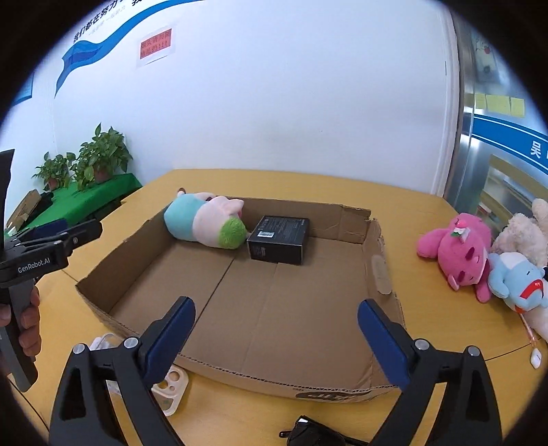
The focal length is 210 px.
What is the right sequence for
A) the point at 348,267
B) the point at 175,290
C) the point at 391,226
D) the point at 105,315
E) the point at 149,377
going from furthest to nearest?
the point at 391,226 > the point at 348,267 > the point at 175,290 > the point at 105,315 > the point at 149,377

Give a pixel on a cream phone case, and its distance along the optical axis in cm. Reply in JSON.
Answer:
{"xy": [171, 388], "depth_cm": 18.3}

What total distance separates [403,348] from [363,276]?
31.6cm

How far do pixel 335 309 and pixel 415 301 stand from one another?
0.161m

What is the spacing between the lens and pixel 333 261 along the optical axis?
39.3 cm

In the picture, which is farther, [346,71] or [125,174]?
[125,174]

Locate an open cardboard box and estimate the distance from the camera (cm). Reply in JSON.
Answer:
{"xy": [113, 261], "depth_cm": 28.3}

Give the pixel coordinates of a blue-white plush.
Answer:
(517, 280)

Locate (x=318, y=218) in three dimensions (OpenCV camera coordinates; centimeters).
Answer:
(9.0, -4.0, 44.0)

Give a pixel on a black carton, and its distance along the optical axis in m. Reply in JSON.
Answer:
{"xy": [279, 238], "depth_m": 0.375}

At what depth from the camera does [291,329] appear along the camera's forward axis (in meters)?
0.274

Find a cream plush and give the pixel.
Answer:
(524, 233)

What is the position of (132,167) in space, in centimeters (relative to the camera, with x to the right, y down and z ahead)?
(-89.2, -43.4, 103.5)

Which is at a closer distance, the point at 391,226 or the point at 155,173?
the point at 391,226

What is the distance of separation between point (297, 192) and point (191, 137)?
0.617 m

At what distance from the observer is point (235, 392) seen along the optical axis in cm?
20.0

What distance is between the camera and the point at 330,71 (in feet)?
2.016

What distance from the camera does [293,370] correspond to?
8.79 inches

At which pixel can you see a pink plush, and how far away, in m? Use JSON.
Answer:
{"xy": [456, 250], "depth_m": 0.302}

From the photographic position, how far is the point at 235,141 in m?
0.862

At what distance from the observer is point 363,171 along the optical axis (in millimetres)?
819

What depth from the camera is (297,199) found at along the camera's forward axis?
0.642 meters

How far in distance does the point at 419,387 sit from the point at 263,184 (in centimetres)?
75.2
